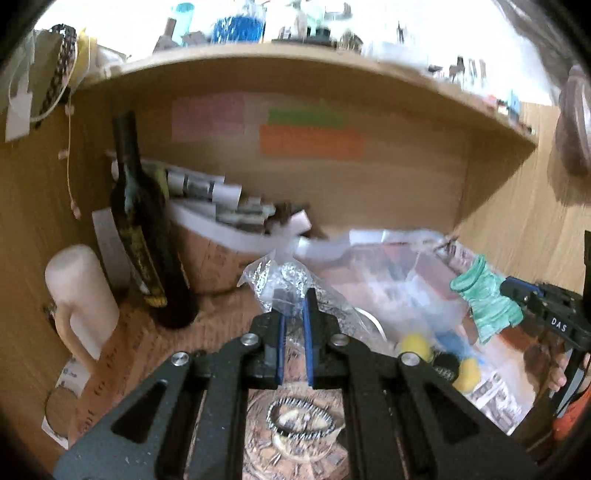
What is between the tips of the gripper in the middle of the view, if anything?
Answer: Crinkly clear plastic
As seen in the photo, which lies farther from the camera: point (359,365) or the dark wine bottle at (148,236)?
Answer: dark wine bottle at (148,236)
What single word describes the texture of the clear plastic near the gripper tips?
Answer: Crinkled
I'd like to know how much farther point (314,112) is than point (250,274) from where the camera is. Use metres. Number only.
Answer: 0.243
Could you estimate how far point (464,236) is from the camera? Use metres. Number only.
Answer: 0.484
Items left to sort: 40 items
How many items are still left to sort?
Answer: 40 items
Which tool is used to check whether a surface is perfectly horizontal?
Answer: A spirit level
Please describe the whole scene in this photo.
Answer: A black two-fingered gripper reaches into a cluttered wooden corner with a curved shelf above it. Below the shelf are a dark bottle, a pale mug, printed brown paper, clear plastic, a beaded loop and a bunched green cloth. Part of another dark device and someone's fingers can be seen at the right.
